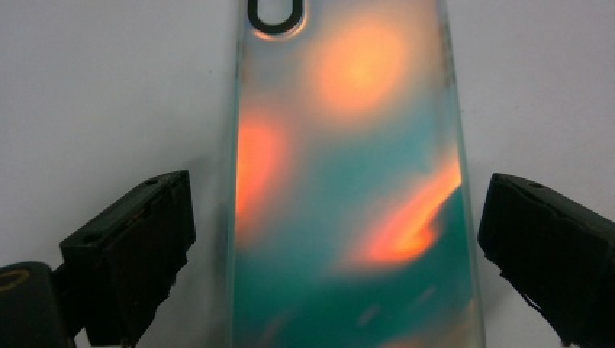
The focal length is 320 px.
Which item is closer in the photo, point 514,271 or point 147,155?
point 514,271

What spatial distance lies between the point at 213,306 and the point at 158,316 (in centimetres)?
1.8

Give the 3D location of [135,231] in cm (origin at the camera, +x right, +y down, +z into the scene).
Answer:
(-3.6, 1.2, 6.6)

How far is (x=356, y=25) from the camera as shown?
0.115 metres

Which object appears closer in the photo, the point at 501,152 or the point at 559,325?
the point at 559,325

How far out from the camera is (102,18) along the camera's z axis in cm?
12.2

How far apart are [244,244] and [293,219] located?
0.016 m

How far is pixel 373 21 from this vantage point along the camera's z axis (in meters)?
0.115

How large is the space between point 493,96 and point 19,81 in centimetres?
17.4

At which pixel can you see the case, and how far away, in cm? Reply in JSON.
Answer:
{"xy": [348, 190], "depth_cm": 9.9}

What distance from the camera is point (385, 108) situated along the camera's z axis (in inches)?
4.28

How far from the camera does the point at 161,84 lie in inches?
4.53

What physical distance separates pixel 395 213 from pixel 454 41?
7.0 cm

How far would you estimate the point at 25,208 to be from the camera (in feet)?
0.354

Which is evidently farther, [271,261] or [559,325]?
[271,261]

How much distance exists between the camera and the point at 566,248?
61 mm

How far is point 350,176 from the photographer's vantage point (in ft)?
0.340

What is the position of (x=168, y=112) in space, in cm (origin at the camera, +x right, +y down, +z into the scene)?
(-5.0, -2.2, 11.3)
